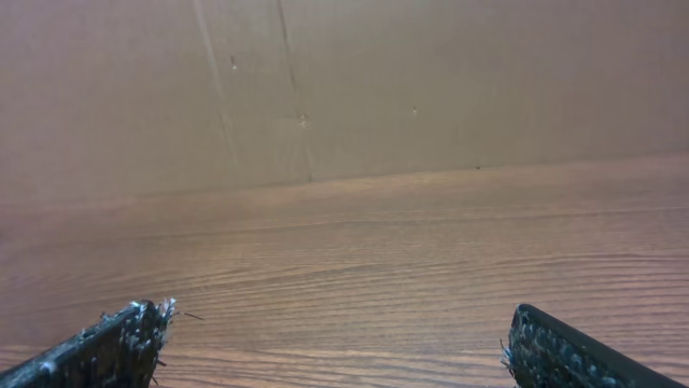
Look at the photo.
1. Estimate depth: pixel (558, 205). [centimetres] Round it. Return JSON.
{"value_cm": 46}
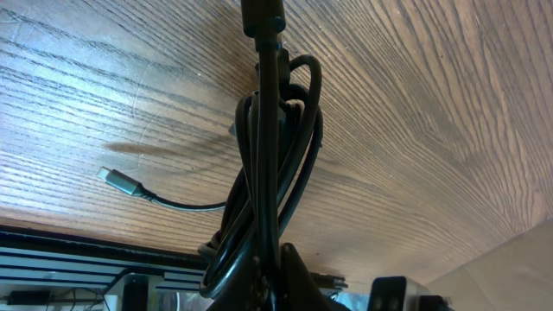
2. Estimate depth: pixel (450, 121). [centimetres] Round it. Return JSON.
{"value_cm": 30}
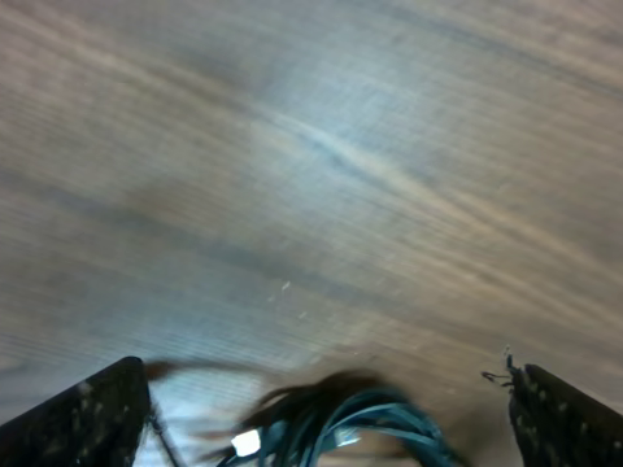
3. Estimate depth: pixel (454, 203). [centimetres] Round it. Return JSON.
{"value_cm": 24}
